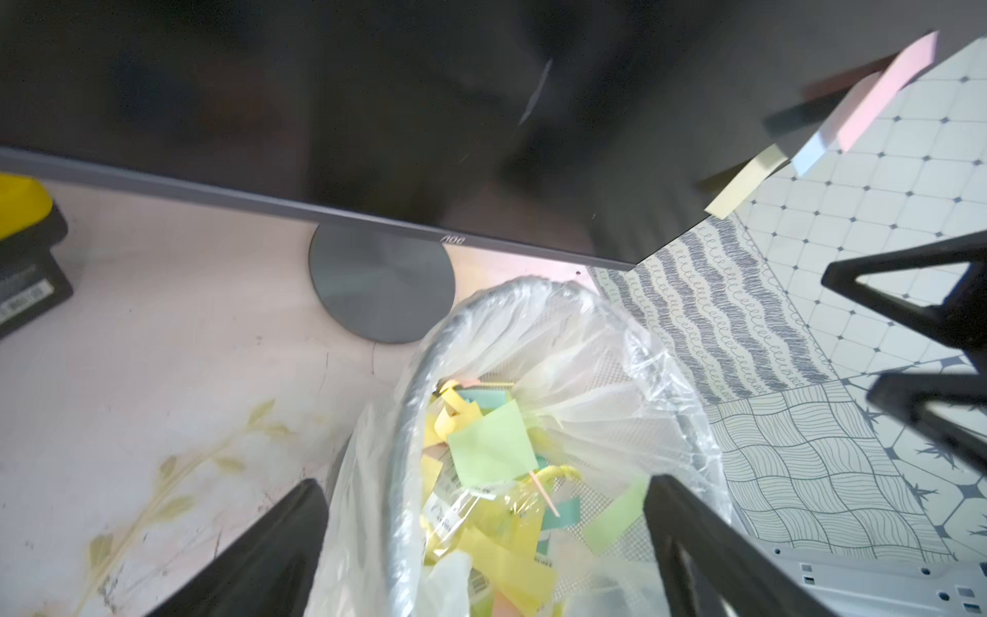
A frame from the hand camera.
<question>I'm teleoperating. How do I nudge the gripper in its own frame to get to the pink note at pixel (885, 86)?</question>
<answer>Right by 32.8 cm, then up by 10.7 cm, then forward by 26.5 cm.</answer>
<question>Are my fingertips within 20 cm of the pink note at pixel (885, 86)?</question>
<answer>Nope.</answer>
